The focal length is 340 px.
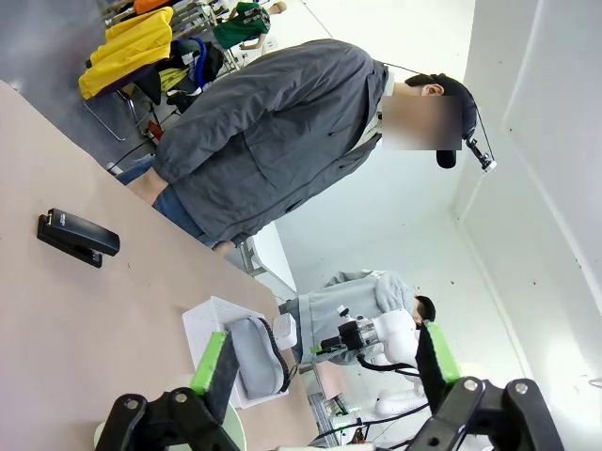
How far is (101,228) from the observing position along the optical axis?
39.6cm

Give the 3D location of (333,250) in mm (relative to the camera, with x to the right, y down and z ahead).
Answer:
(351, 214, 3714)

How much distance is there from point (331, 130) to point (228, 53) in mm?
1986

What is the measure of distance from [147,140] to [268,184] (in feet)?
6.530

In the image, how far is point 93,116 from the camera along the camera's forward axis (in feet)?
5.941

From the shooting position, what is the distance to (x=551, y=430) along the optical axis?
6.2cm

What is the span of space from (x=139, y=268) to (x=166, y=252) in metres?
0.123

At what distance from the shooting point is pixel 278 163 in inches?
31.77

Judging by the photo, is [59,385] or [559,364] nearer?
[59,385]

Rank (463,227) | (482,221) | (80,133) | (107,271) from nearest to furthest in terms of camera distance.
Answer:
1. (107,271)
2. (80,133)
3. (482,221)
4. (463,227)

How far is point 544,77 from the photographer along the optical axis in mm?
1449

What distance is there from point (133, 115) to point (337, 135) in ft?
7.171

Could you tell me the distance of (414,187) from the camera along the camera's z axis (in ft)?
10.354

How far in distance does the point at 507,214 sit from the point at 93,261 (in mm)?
2845

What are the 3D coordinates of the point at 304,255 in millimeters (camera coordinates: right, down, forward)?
(31, 262, 3675)

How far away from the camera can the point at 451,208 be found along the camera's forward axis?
139.93 inches

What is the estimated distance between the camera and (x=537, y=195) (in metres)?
1.950

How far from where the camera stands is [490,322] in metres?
2.997

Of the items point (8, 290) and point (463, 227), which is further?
point (463, 227)

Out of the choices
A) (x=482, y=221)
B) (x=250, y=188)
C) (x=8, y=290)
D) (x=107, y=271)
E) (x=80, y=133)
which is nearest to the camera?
(x=8, y=290)

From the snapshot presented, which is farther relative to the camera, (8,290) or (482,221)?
(482,221)

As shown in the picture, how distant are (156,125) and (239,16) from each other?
1050 mm

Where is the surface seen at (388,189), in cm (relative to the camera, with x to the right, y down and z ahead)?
(82.2, -39.0, 311.6)
